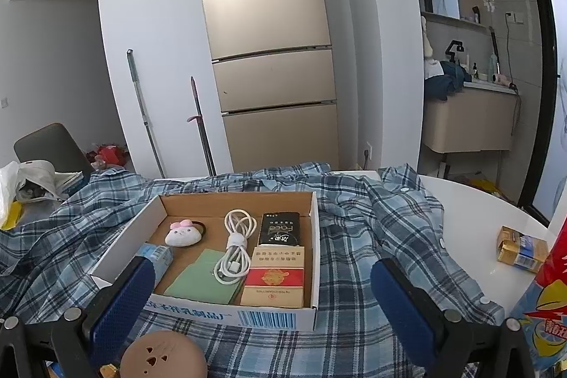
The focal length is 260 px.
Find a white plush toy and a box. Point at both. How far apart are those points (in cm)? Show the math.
White plush toy: pixel (183, 235), depth ≈ 31.3 cm
Box: pixel (270, 317), depth ≈ 19.5 cm
Difference across the image ≈ 11.6 cm
Depth difference = 31.3 − 19.5 = 11.8 cm
Straight-line distance = √(difference across the image² + depth difference²) = √(11.6² + 11.8²) = 16.5 cm
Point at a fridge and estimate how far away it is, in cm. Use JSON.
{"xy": [265, 30], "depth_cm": 93.9}
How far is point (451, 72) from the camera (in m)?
0.948
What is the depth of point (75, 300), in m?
0.238
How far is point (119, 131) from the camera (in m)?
3.248
